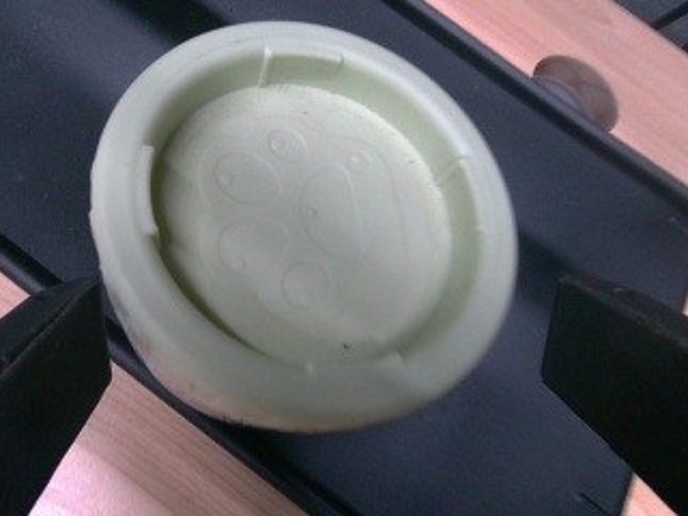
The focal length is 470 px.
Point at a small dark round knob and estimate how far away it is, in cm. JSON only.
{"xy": [575, 89], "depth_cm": 24.2}
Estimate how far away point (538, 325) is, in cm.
17.2
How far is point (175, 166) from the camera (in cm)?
8.9
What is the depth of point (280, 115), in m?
0.10
